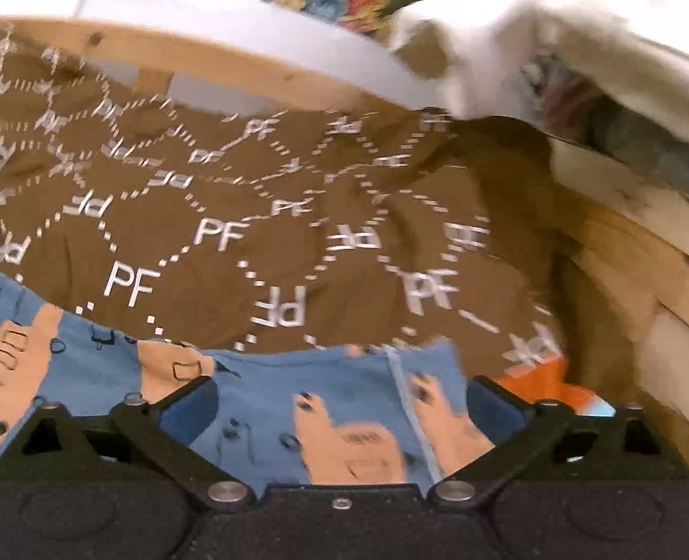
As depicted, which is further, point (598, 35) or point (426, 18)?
point (426, 18)

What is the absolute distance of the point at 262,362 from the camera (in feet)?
0.67

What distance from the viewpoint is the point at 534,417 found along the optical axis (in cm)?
8.1

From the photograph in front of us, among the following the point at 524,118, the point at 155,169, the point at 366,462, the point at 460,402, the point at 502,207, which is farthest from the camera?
the point at 524,118

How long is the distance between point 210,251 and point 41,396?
142mm

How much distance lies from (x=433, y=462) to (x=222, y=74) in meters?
0.49

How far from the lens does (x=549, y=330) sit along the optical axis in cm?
21.2

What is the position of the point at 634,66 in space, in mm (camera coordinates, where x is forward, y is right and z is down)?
(188, 209, -154)

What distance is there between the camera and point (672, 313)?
283 millimetres

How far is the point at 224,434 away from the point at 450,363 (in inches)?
4.76

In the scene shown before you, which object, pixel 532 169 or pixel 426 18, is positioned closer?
pixel 426 18

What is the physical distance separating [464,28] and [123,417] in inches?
11.76

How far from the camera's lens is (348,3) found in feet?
1.57

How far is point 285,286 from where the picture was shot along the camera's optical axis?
244 millimetres

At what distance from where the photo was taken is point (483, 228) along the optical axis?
0.28m

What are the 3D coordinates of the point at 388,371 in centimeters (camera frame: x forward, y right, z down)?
(19.7, 2.3, 4.7)

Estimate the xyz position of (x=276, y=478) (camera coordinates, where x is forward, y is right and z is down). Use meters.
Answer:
(0.147, -0.029, 0.084)

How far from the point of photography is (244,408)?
0.18 meters

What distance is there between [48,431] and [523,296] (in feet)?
0.83

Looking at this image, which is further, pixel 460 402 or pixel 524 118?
pixel 524 118

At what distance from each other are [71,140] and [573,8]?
46.5cm

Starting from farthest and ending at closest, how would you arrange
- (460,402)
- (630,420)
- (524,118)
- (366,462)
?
(524,118)
(460,402)
(366,462)
(630,420)

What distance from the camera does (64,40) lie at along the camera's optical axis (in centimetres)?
35.6
